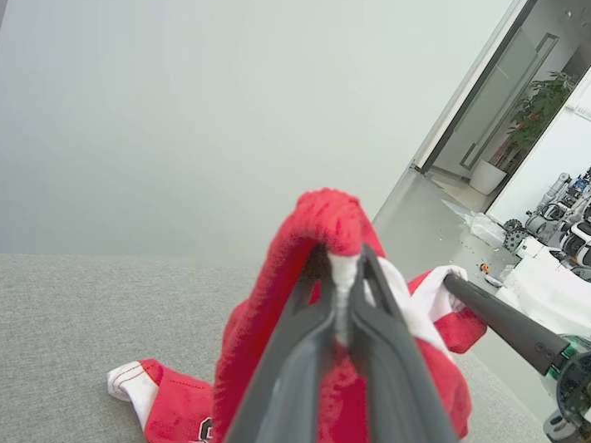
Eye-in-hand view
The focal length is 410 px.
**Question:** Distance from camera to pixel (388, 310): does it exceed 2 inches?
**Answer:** yes

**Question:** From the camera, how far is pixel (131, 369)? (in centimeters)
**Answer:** 26.9 centimeters

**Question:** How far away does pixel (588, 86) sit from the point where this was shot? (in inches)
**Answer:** 150.4 inches

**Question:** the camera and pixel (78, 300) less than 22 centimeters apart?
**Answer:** no

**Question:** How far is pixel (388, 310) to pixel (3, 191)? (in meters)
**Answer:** 0.674 meters

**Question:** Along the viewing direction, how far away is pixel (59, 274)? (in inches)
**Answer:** 14.0 inches

